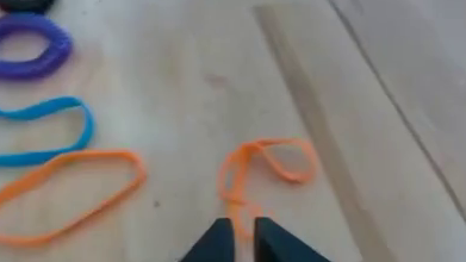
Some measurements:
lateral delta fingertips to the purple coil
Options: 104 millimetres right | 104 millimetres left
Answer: 104 millimetres left
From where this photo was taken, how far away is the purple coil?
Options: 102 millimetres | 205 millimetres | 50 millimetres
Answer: 205 millimetres
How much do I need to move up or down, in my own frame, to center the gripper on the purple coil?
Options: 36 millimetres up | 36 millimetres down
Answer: 36 millimetres up
